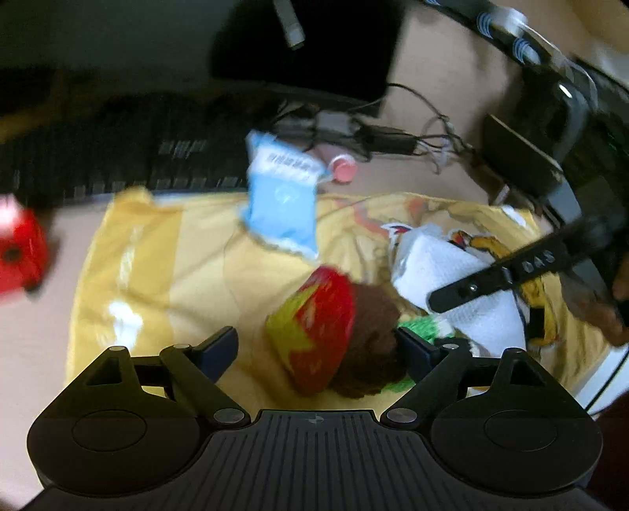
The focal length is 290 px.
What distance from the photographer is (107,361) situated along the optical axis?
0.08m

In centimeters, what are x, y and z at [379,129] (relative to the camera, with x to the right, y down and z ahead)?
(11.0, -22.8, 46.8)

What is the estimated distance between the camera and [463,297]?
0.19 m

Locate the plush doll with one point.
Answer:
(334, 334)

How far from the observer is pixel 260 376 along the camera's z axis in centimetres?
17.9

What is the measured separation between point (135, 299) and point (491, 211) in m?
0.51

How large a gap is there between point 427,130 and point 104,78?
591 mm

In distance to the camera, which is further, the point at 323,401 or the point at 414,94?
the point at 414,94

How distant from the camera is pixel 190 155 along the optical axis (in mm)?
278

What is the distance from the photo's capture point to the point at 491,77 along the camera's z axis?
468 mm

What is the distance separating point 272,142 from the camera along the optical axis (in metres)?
0.27

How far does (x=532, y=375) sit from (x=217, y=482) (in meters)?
0.09

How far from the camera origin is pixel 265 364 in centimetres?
18.5

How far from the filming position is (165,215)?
0.828 ft

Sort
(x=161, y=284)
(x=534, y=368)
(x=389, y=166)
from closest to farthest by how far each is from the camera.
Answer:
(x=534, y=368)
(x=161, y=284)
(x=389, y=166)

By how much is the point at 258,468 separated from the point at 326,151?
41.0 cm

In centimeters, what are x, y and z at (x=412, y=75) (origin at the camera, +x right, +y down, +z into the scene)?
(18.5, -35.3, 45.8)
